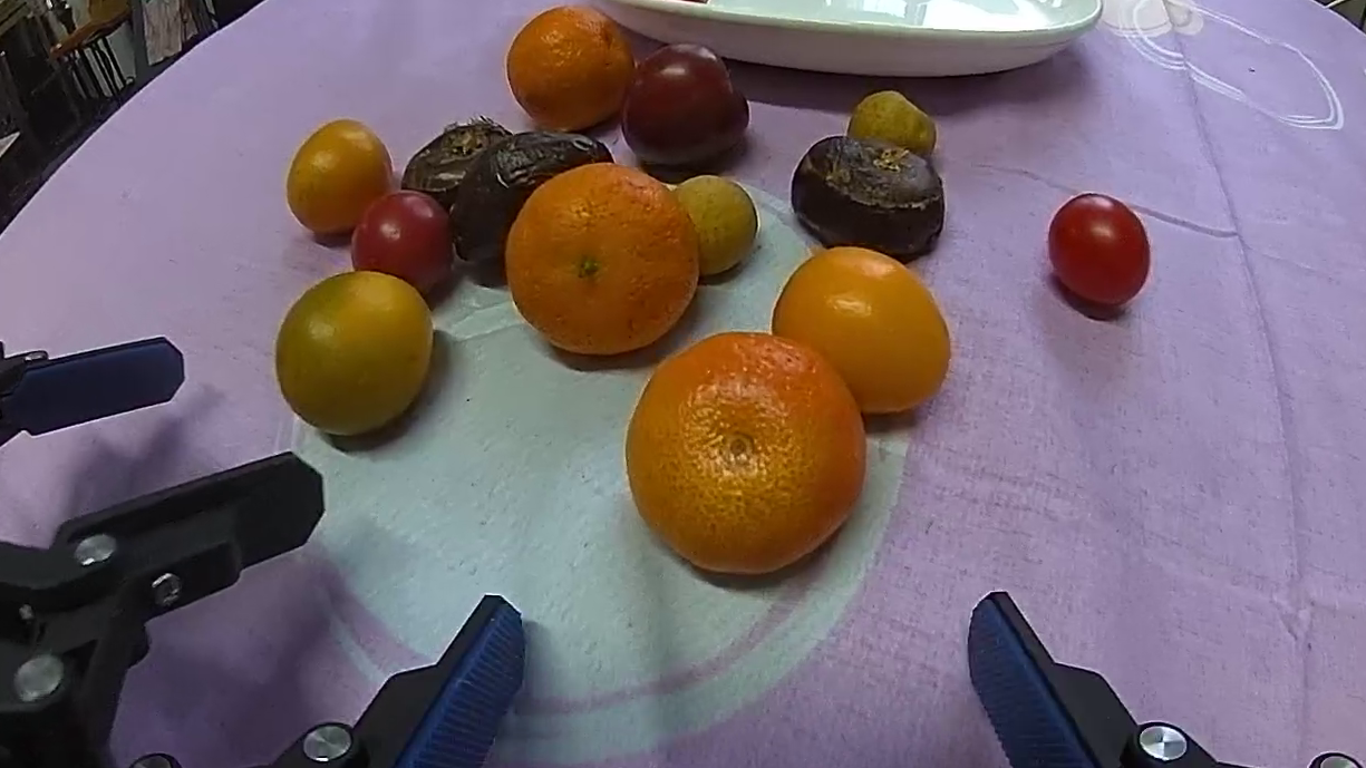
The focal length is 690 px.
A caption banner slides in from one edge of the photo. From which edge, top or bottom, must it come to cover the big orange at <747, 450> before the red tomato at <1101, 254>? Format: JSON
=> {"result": "bottom"}
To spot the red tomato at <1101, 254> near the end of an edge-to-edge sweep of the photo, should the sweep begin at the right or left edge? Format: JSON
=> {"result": "left"}
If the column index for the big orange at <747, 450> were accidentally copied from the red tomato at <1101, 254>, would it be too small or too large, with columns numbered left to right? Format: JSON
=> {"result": "too large"}
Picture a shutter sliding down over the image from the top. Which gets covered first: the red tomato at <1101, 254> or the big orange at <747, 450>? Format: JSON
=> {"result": "the red tomato"}
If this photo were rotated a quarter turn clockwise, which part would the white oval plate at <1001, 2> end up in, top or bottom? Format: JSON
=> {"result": "bottom"}
